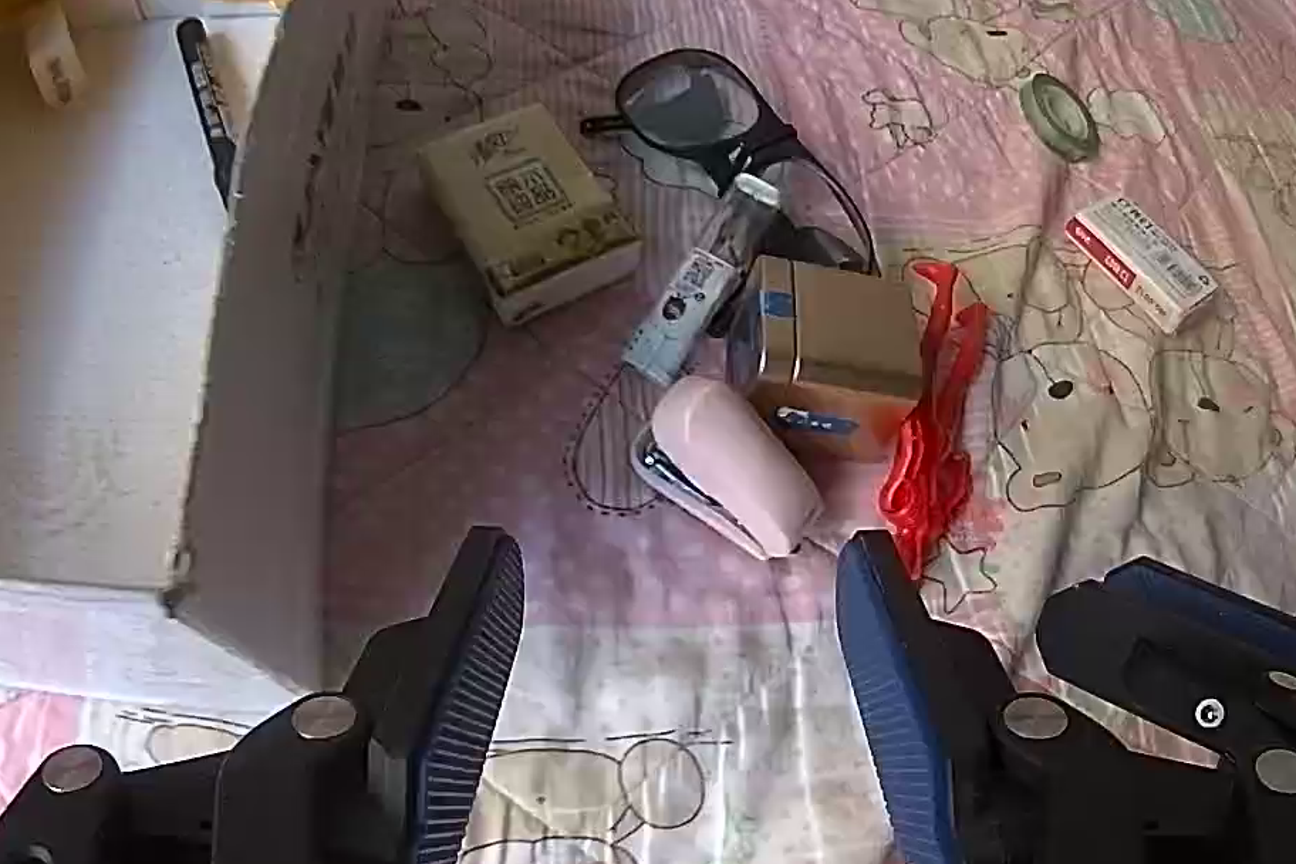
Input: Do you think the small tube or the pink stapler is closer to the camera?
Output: pink stapler
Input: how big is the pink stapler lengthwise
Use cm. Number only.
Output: 5.8
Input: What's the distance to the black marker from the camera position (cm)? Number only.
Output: 32.3
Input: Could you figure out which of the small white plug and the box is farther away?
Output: small white plug
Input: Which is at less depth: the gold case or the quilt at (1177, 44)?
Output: gold case
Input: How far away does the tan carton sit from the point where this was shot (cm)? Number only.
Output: 29.4
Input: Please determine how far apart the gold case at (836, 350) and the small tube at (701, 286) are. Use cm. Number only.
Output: 5.9
